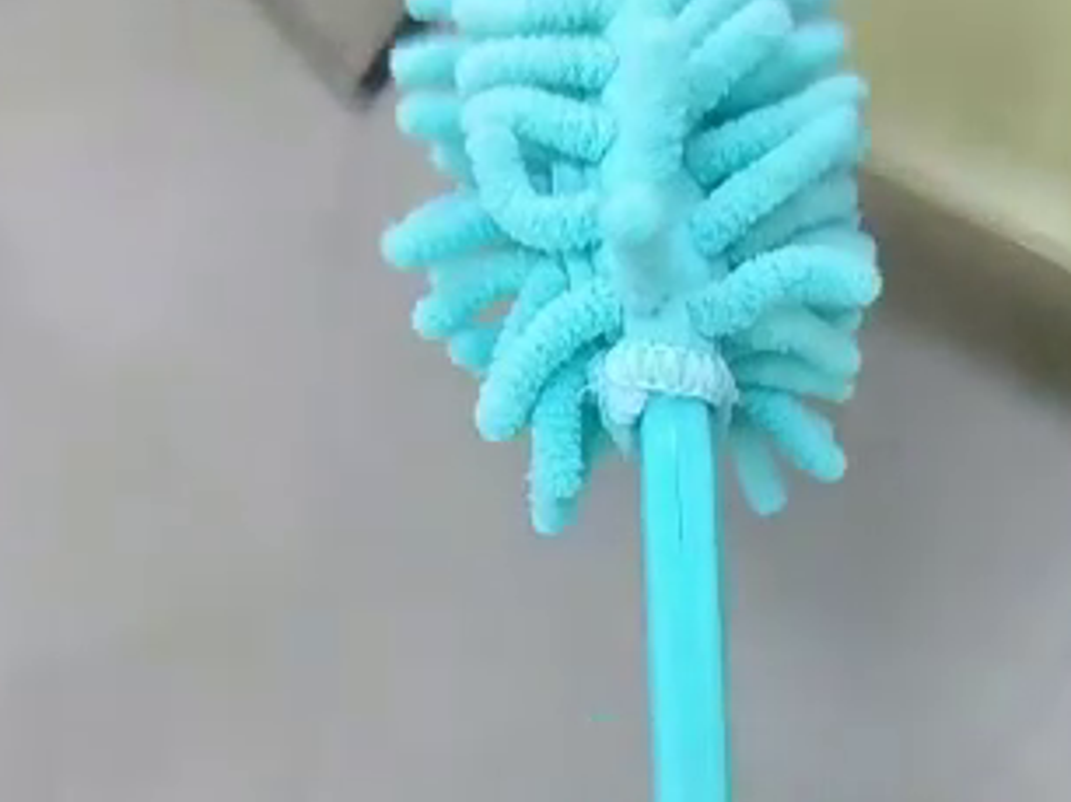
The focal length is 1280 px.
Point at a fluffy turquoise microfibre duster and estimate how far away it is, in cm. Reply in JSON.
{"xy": [631, 92], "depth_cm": 15.4}
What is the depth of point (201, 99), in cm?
60.5
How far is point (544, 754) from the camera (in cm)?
47.8
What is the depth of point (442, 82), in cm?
16.8
